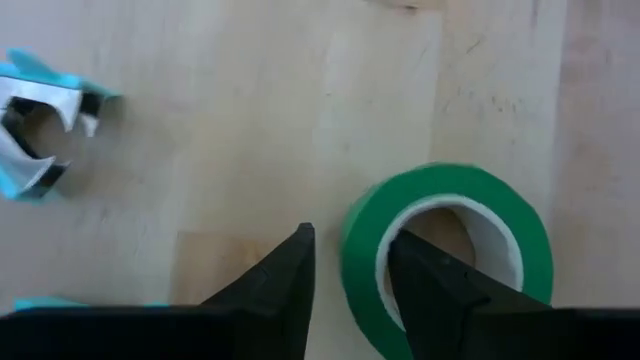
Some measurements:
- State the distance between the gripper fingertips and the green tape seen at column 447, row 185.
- 3.5 centimetres
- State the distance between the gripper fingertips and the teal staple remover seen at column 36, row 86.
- 12.2 centimetres
